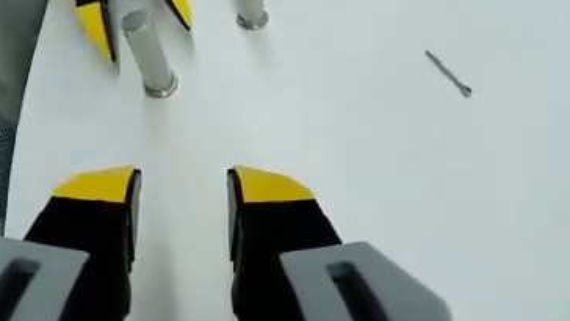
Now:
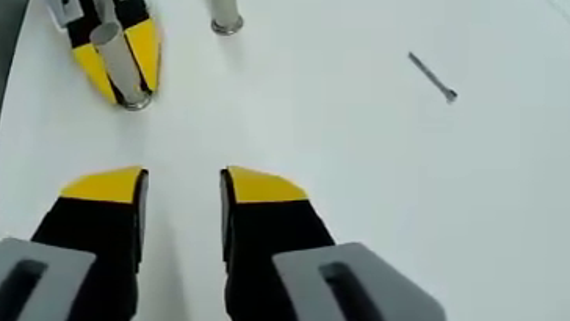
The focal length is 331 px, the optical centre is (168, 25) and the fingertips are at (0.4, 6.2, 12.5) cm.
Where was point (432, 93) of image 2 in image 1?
[449, 90]
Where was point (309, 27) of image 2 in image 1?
[330, 25]
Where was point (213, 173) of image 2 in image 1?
[221, 172]
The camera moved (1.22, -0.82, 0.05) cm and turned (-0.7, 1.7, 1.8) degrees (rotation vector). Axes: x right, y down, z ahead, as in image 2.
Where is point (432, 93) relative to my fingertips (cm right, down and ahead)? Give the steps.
Same point in image 1: (449, 90)
Lens distortion: noticeable, but triangulation still works here
With the camera's turn undone = (449, 90) rotated by (0.7, -1.7, -1.8) degrees = (434, 76)
Shift in y = 76 - 93 = -17 px
Pixels from centre = 76 - 25 = 51 px
Depth = (focal length * move down - pixels from centre * move ahead) / shift = (331 * (-0.82) - 51 * 0.05) / (-17) = (-271.42 - 2.55) / (-17) = -273.97 / (-17) = 16.1 cm
Right of the camera: about 17.2 cm
Down from the camera: about 4.4 cm
From the fingertips = (right, down, depth) - fingertips = (17.2, 4.4, 16.1) - (0.4, 6.2, 12.5) = (16.8, -1.8, 3.6) cm
Between the fingers? no
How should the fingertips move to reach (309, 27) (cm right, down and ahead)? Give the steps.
Same point in image 1: (330, 25)
Lens distortion: too large to triangulate
Depth: about 24.7 cm
Right of the camera: about 11.2 cm
Down from the camera: about 0.1 cm
From the fingertips = (right, down, depth) - fingertips = (11.2, 0.1, 24.7) - (0.4, 6.2, 12.5) = (10.8, -6.1, 12.2) cm
Between the fingers? no
